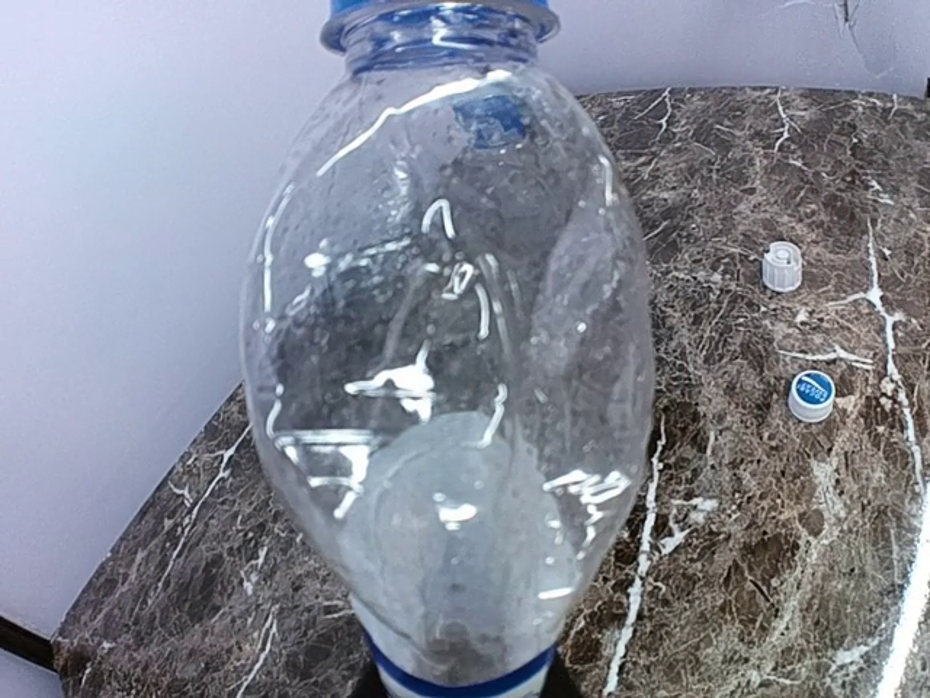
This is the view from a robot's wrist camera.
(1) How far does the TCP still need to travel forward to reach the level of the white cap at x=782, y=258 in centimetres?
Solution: 25.2 centimeters
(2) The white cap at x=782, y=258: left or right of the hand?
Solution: Right
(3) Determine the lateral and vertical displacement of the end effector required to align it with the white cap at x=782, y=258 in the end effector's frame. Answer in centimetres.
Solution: Right: 24.2 centimeters, up: 2.2 centimeters
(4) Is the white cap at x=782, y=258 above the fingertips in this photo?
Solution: Yes
